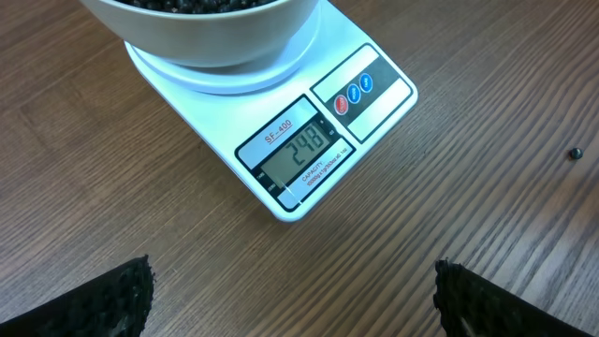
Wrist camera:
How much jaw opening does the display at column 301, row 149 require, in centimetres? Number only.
2.1
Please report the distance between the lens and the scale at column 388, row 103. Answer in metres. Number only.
0.233
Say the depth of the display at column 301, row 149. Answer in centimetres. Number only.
21.0
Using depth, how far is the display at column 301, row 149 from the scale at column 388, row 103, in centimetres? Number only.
7.9
